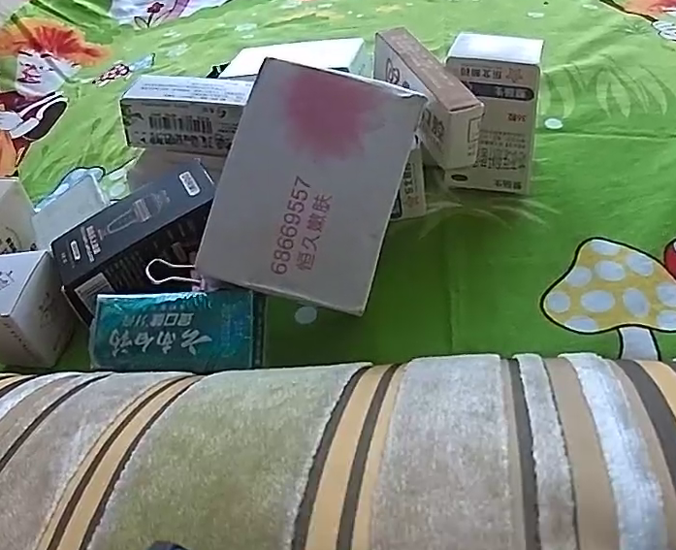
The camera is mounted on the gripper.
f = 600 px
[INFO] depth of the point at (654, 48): 37.5 cm
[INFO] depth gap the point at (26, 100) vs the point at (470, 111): 26.1 cm
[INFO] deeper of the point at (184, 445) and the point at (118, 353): the point at (118, 353)
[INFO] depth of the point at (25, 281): 24.9 cm
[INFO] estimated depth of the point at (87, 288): 25.1 cm
